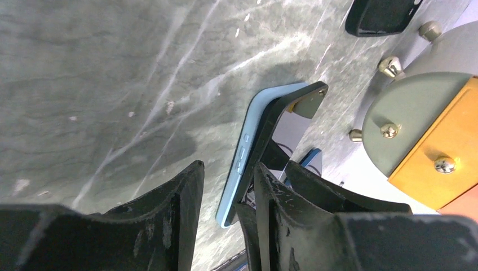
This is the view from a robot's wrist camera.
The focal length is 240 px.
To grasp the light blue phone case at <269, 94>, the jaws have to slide right.
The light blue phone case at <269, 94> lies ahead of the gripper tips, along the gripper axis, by 0.052 metres.
